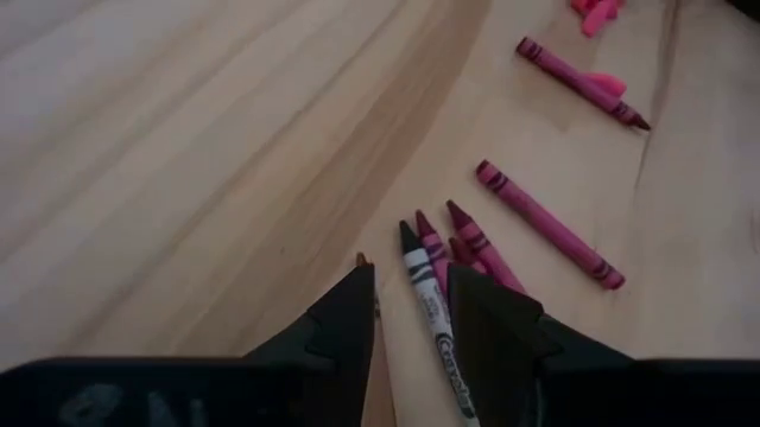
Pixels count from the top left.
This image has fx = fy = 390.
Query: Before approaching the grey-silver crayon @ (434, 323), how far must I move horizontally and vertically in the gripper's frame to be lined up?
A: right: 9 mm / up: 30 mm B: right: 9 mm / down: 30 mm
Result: B
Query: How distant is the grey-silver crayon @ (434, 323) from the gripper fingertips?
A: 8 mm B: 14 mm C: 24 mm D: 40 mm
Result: D
